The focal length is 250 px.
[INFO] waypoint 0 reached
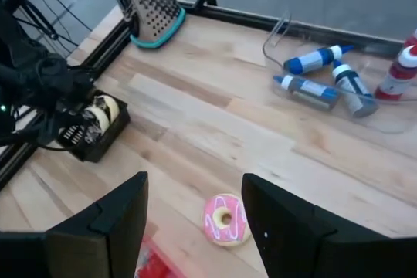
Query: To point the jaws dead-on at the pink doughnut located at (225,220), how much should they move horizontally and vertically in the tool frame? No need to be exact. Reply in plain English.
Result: Pointing the fingers straight at the pink doughnut located at (225,220) calls for a shift of 3 inches right and 8 inches down.
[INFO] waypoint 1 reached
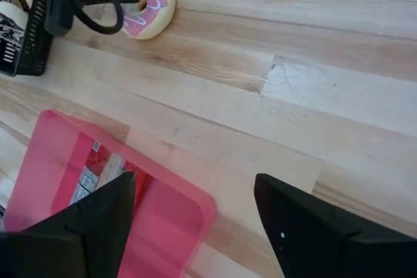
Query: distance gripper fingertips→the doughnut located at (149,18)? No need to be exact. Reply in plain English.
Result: Right now, the doughnut located at (149,18) is 11 inches from the gripper tips.
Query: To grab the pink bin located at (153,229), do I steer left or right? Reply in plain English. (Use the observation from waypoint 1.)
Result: Relative to my fingers, the pink bin located at (153,229) is on my left.
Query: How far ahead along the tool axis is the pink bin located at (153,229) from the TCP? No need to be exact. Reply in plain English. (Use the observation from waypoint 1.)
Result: Counting only the direction the gripper points, the pink bin located at (153,229) is ahead of the jaw tips by 6 inches.
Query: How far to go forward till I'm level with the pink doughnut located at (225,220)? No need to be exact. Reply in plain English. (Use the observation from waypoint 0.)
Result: Depth-wise, along the approach, the pink doughnut located at (225,220) lies in front of the fingers by 9 inches.
